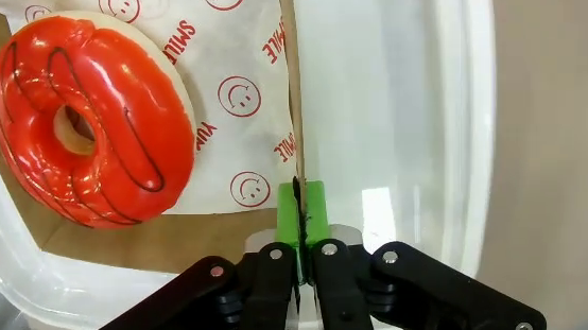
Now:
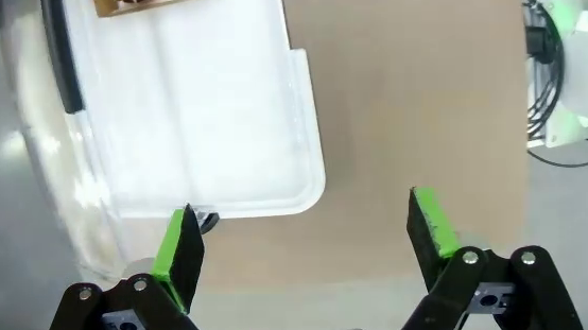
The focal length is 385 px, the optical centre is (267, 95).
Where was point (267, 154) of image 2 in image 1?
hidden
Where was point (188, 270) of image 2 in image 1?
on the gripper
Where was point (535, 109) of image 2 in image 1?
out of view
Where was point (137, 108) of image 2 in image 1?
hidden
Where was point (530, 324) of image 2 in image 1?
on the gripper
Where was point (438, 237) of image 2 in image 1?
on the gripper
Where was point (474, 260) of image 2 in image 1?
on the gripper
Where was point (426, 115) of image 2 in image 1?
out of view
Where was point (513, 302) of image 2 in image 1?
on the gripper
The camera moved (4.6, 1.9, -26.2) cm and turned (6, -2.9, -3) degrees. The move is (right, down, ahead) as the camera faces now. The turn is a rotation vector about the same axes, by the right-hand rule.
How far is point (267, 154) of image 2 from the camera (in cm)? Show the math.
Match in image 1: hidden, so can't triangulate
Depth by eye ≈ 42.1 cm
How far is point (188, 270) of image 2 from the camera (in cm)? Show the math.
Match in image 1: it moves with the camera, so can't triangulate
Depth by eye ≈ 11.7 cm
